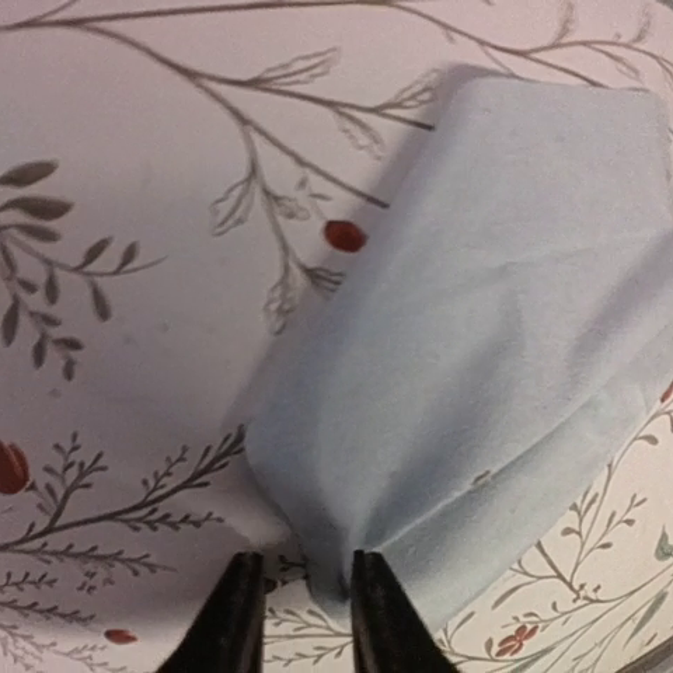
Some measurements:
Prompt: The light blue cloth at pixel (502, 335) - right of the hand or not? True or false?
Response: True.

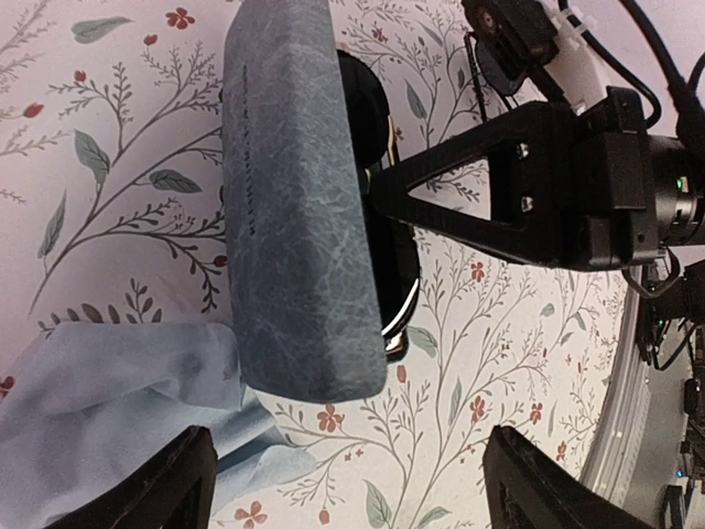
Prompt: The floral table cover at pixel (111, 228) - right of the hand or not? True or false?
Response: False.

